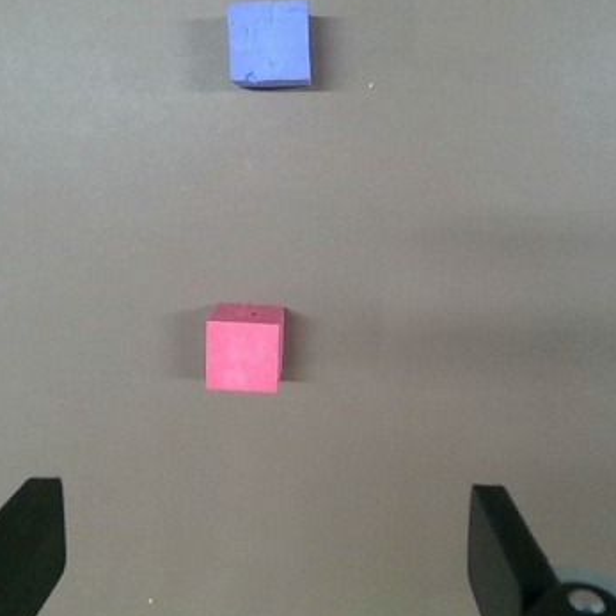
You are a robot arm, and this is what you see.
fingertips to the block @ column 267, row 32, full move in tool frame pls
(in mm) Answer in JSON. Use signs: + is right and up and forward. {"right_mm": -24, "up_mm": 205, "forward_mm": 377}
